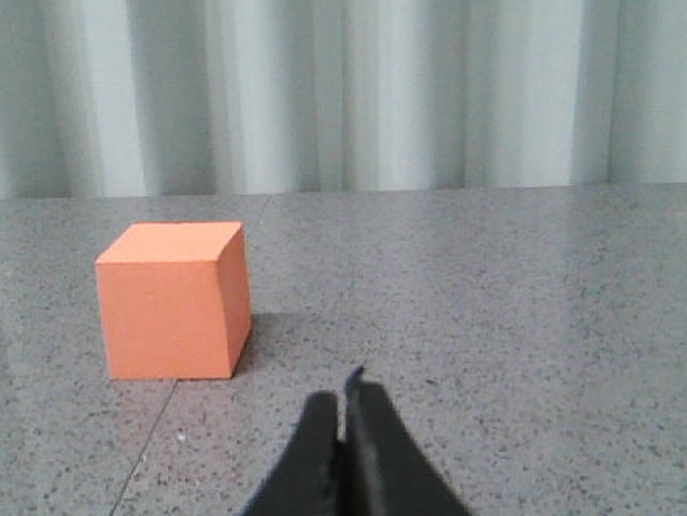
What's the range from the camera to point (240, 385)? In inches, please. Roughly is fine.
15 in
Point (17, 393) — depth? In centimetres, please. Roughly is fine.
37 cm
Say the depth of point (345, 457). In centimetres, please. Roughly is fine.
9 cm
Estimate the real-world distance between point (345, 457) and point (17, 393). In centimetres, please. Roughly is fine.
32 cm
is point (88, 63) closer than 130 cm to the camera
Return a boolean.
true
